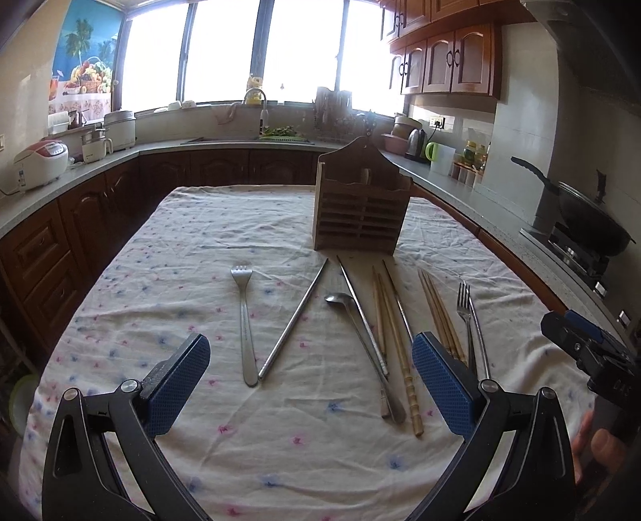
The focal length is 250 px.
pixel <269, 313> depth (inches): 11
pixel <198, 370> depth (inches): 4
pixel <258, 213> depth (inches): 20
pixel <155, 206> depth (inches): 52
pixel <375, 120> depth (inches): 61
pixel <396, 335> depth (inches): 10
